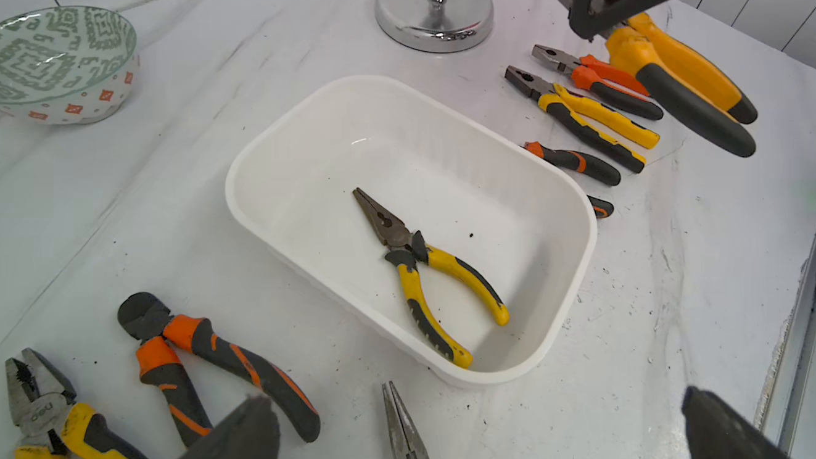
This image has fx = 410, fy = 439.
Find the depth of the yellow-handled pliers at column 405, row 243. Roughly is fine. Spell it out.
thirty-two centimetres

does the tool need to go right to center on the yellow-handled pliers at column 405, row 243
no

